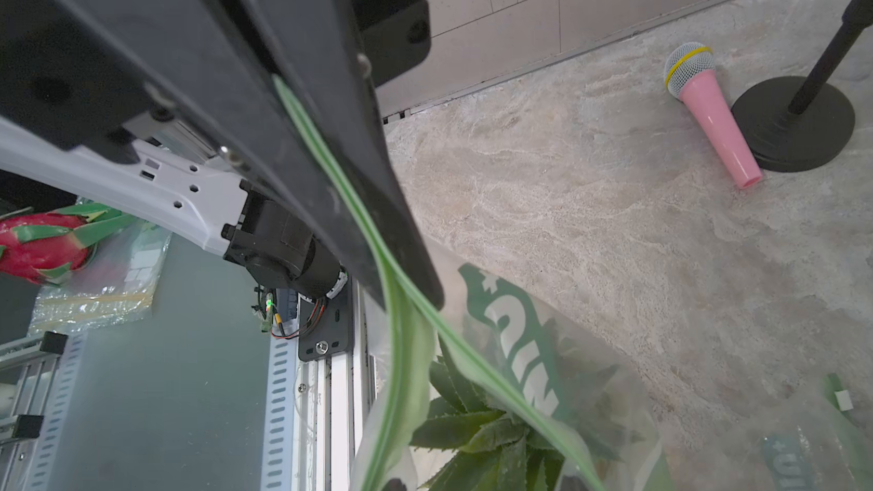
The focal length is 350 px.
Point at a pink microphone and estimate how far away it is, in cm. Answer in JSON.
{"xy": [692, 84], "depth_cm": 40.5}
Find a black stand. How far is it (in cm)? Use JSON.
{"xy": [793, 114], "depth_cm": 38.5}
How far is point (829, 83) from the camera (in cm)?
39.0
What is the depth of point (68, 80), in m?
0.081
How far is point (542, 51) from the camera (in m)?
0.578
